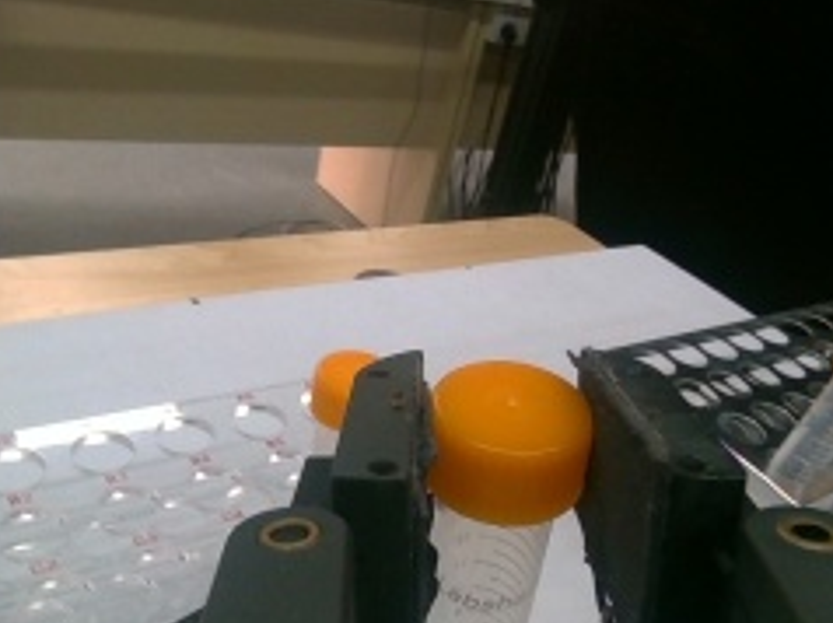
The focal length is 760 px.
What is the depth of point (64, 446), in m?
0.21
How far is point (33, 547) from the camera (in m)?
0.18
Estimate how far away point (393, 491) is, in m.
0.08
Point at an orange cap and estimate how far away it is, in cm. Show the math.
Pixel: (512, 425)
Edge pixels: (440, 440), (590, 446)
Apparent size = sqrt((590 - 440)^2 + (446 - 440)^2) = 150 px
Real size ≈ 2.0 cm
Depth = focal length * real size / apparent size = 760 * 2.0 / 150 = 10.1 cm
